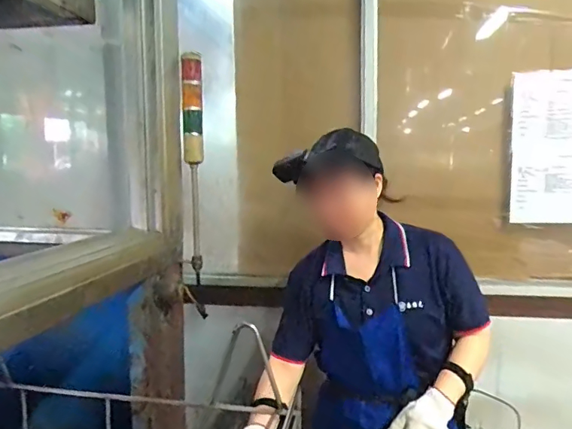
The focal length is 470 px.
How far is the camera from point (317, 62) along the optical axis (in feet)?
4.96

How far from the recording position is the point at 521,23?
53.63 inches

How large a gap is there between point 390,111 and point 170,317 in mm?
833

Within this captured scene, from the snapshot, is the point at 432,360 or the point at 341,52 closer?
the point at 432,360

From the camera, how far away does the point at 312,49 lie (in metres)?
1.50

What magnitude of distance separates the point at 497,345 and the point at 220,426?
879 mm

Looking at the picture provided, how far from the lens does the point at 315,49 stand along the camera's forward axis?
1497mm

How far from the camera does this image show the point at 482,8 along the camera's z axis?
136.7 cm

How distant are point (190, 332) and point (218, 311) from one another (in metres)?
0.10

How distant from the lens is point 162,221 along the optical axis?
113.0cm

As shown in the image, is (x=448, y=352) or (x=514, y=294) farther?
(x=514, y=294)

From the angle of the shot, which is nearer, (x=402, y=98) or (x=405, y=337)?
(x=405, y=337)

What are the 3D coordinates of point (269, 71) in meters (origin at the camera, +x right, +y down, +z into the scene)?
(-0.053, -0.446, 1.448)

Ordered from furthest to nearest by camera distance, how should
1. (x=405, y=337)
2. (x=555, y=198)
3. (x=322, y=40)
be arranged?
(x=322, y=40) → (x=555, y=198) → (x=405, y=337)

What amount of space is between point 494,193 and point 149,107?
3.173ft

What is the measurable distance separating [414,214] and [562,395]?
674mm

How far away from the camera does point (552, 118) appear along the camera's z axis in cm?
127.9

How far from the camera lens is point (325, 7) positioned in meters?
1.48

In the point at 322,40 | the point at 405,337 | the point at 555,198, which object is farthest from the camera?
the point at 322,40

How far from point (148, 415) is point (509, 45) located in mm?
1399

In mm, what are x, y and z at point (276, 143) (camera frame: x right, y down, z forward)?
(-31, -233, 1524)

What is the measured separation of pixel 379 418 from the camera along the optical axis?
3.168 feet

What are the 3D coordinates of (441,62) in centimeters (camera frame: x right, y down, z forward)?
(45.5, -44.4, 136.3)
